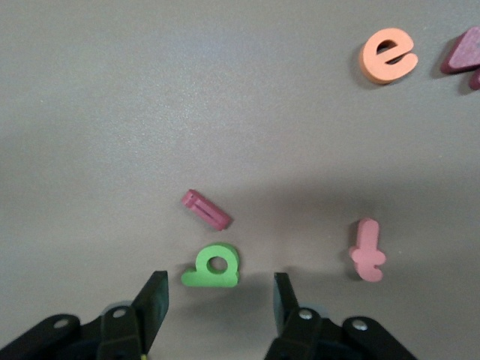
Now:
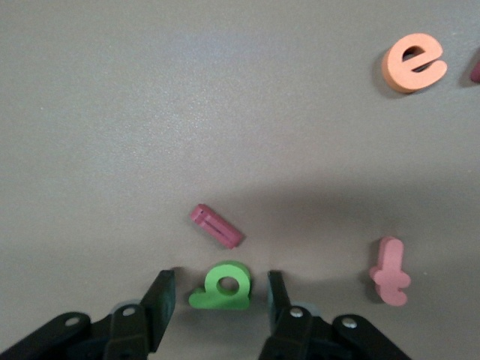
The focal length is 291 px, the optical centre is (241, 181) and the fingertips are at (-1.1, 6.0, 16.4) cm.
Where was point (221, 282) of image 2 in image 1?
[211, 262]
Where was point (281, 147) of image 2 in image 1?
[266, 135]
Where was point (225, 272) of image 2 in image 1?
[214, 252]
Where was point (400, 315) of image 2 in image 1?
[376, 290]
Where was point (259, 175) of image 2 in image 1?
[246, 162]
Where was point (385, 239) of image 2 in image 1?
[363, 221]
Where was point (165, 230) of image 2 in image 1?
[158, 214]
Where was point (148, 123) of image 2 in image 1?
[142, 114]
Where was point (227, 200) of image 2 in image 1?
[216, 186]
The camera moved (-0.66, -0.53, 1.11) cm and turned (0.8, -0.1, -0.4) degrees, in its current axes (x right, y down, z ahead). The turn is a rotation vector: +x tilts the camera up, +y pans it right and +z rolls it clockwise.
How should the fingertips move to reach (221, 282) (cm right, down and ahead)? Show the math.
Same point in image 1: (211, 262)
Lens distortion: small
With the camera's turn undone = (211, 262) rotated by (-0.8, 0.1, 0.4) degrees = (211, 266)
Parallax in y = 266 - 282 = -16 px
Pixels from centre = 266 - 181 = 85 px
Depth = (focal length × move down - pixels from centre × move ahead) / parallax = (291 × (-0.53) - 85 × 1.11) / (-16) = (-154.23 - 94.35) / (-16) = -248.58 / (-16) = 15.5 cm
Right of the camera = (x - centre x) × depth / focal length = (221 - 241) × 15.5 / 291 = -1.1 cm
Down from the camera = (y - centre y) × depth / focal length = (282 - 181) × 15.5 / 291 = 5.4 cm
Offset = (right, down, depth) - fingertips = (-1.1, 5.4, 15.5) - (-1.1, 6.0, 16.4) = (0.0, -0.6, -0.9) cm
Would the fingertips close on that exact spot? yes
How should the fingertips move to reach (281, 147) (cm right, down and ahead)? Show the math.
Same point in image 1: (266, 135)
Lens distortion: small
With the camera's turn undone = (266, 135) rotated by (-0.8, 0.1, 0.4) degrees = (267, 139)
Parallax in x = 267 - 281 = -14 px
Pixels from centre = 267 - 241 = 26 px
Depth = (focal length × move right - pixels from centre × move ahead) / parallax = (291 × (-0.66) - 26 × 1.11) / (-14) = (-192.06 - 28.86) / (-14) = -220.92 / (-14) = 15.8 cm
Right of the camera = (x - centre x) × depth / focal length = (281 - 241) × 15.8 / 291 = 2.2 cm
Down from the camera = (y - centre y) × depth / focal length = (147 - 181) × 15.8 / 291 = -1.8 cm
Offset = (right, down, depth) - fingertips = (2.2, -1.8, 15.8) - (-1.1, 6.0, 16.4) = (3.3, -7.8, -0.6) cm
Would the fingertips close on that exact spot? no
